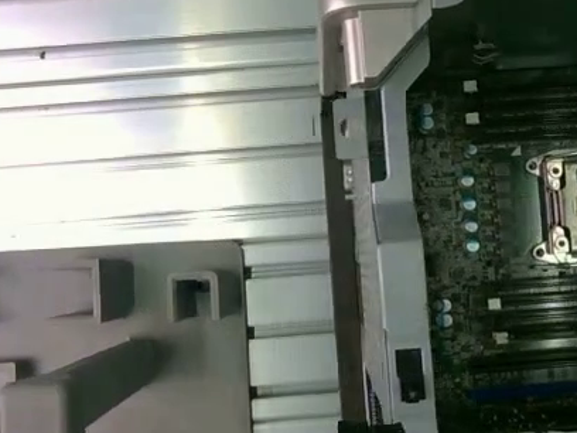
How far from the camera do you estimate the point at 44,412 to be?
23.2 centimetres

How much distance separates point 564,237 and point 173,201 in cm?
25.7

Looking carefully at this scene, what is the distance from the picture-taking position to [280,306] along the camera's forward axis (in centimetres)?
37.3

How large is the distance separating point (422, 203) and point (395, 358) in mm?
170

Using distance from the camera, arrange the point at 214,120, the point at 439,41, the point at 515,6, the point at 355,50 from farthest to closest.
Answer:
the point at 214,120, the point at 439,41, the point at 515,6, the point at 355,50

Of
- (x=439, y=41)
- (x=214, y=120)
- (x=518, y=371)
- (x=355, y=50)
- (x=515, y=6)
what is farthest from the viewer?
(x=214, y=120)

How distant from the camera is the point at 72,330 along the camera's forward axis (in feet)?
1.22

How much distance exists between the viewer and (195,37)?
0.39 meters

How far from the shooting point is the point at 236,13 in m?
0.39

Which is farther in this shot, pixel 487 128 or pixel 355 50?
pixel 487 128

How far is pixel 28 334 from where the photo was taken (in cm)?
37.5

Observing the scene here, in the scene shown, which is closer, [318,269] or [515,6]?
[515,6]

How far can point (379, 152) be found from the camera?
222 mm

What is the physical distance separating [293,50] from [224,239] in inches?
5.36

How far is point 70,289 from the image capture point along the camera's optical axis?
375 mm

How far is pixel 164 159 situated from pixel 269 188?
0.240ft

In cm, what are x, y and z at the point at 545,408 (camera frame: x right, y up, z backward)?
(14.8, -11.1, -30.6)

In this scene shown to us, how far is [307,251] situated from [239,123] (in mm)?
97

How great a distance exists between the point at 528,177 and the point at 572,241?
0.05 meters

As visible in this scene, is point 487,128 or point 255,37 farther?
point 255,37

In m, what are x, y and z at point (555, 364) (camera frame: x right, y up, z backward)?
(0.170, -0.094, -0.340)

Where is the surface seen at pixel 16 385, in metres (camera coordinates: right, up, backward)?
(-0.111, -0.070, -0.237)

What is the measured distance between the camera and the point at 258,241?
37.7 centimetres
